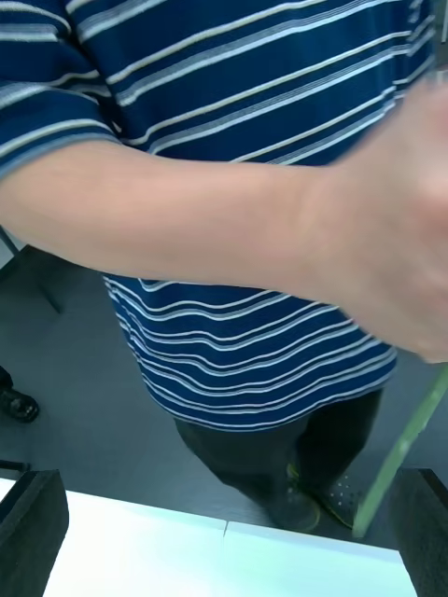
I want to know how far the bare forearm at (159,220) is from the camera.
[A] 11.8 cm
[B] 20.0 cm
B
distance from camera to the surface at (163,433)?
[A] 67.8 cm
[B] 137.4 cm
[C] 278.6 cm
B
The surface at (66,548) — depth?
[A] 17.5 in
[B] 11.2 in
A
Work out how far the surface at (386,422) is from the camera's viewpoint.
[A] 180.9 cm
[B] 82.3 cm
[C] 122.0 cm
C
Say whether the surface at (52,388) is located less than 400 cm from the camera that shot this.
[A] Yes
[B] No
A
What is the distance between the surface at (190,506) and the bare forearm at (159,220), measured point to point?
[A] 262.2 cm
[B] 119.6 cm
B
